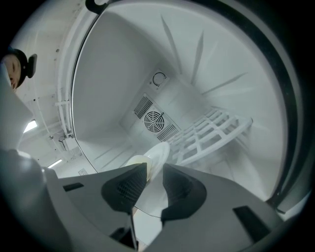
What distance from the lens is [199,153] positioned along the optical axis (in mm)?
80

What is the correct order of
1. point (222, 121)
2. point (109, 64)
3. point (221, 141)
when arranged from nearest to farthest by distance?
1. point (221, 141)
2. point (222, 121)
3. point (109, 64)

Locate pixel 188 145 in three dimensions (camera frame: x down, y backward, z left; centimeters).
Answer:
(3.4, -12.3, -5.7)

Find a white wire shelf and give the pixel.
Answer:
[212,130]

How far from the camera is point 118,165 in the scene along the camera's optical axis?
0.25 m

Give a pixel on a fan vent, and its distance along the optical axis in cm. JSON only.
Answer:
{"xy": [152, 120], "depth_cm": 26.7}

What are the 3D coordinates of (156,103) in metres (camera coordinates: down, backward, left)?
(-0.082, -0.252, -0.002)

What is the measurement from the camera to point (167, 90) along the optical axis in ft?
0.73

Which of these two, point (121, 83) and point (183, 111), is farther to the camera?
point (183, 111)

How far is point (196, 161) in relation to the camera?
25.6cm

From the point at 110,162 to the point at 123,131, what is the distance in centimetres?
16.4

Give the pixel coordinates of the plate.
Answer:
(156, 153)

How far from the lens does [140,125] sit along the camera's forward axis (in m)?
0.31

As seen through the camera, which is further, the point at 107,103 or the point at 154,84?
the point at 154,84

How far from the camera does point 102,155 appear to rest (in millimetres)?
230

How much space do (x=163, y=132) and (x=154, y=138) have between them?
54mm

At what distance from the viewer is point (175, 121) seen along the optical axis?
0.25 m

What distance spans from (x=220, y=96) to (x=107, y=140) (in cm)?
37.3

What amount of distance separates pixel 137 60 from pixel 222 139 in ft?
0.76

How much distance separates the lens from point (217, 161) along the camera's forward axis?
0.19 meters
